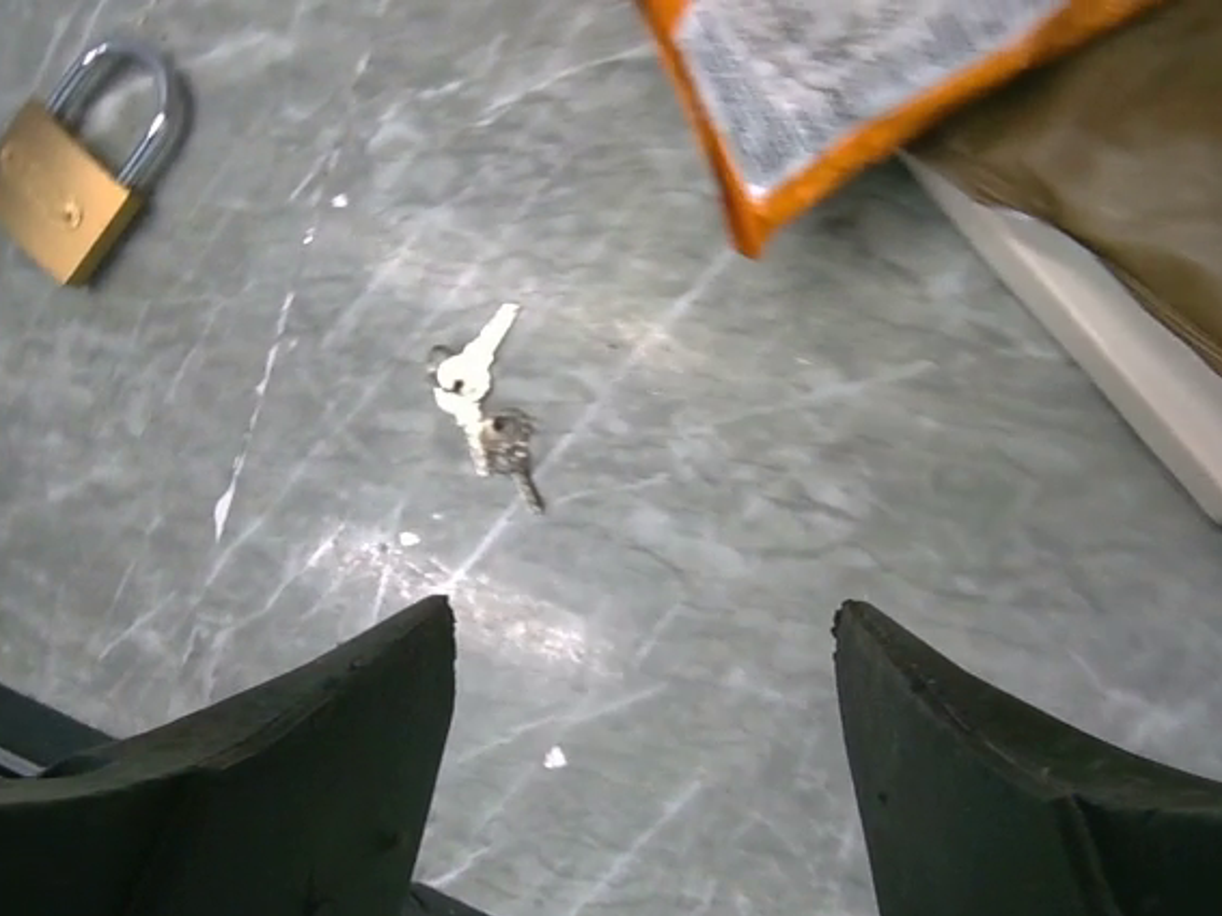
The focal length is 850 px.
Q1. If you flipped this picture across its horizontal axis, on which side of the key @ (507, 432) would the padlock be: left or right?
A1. left

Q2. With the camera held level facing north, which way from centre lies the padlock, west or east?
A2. west

